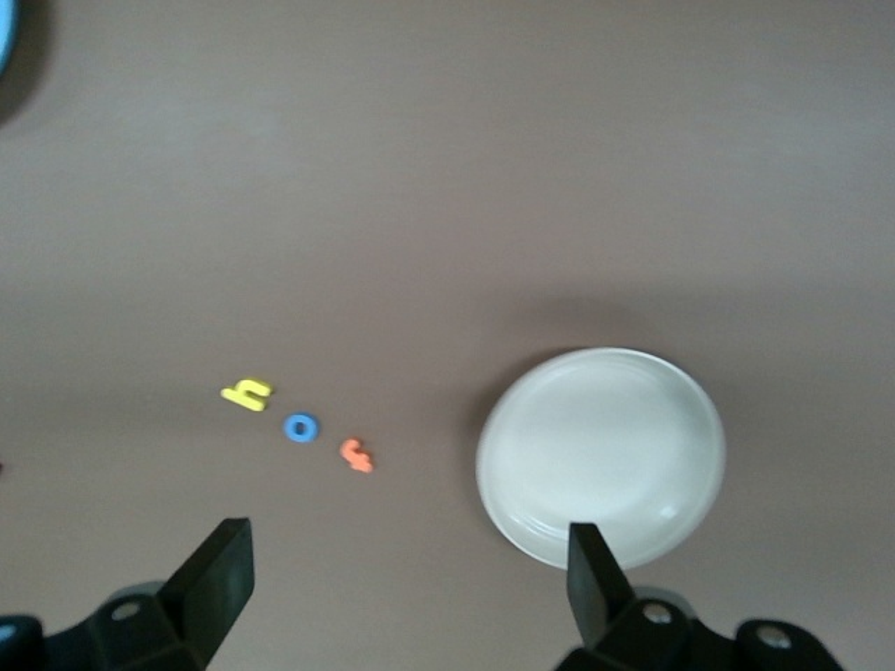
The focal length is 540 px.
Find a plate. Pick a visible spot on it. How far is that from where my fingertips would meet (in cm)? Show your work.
Where the fingertips would meet: at (415, 534), depth: about 16.4 cm
Plate: at (604, 436), depth: about 45.4 cm
Ahead = object depth - fingertip depth = 45.4 - 16.4 = 29.0 cm
Right of the fingertips: about 14.0 cm
Down from the fingertips: about 2.4 cm
Straight-line distance = sqrt(ahead^2 + right^2 + down^2) = sqrt(29.0^2 + 14.0^2 + 2.4^2) = 32.3 cm
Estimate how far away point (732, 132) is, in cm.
40.0
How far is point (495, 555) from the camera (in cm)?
48.3
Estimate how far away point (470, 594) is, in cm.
49.3
